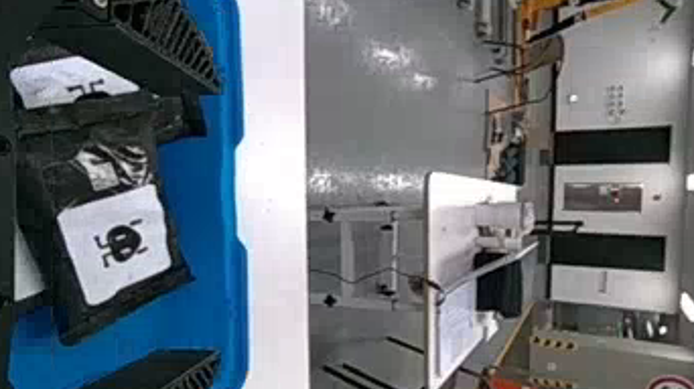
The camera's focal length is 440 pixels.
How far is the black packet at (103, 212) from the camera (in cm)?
27.4
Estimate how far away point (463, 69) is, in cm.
377.7
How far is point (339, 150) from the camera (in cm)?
210.7
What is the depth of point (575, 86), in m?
7.190
